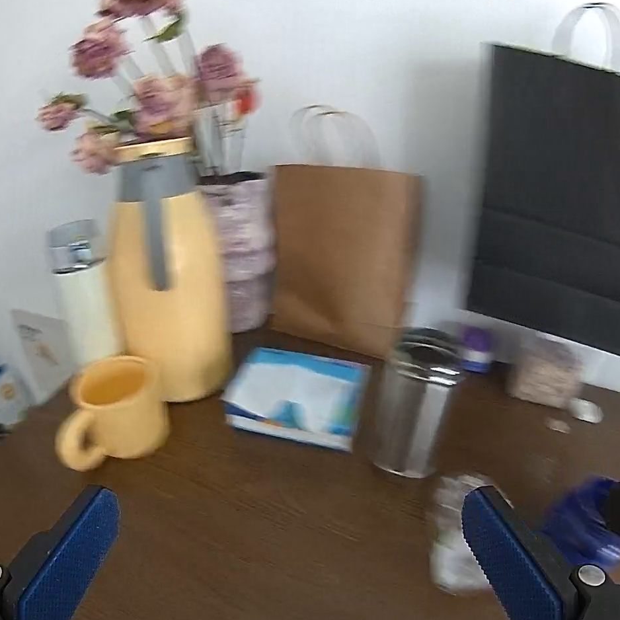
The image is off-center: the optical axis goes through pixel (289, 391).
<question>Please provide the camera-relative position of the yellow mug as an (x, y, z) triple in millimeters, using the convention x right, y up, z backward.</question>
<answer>(-172, -50, -383)</answer>
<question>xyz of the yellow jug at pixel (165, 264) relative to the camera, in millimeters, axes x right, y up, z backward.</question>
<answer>(-119, 102, -372)</answer>
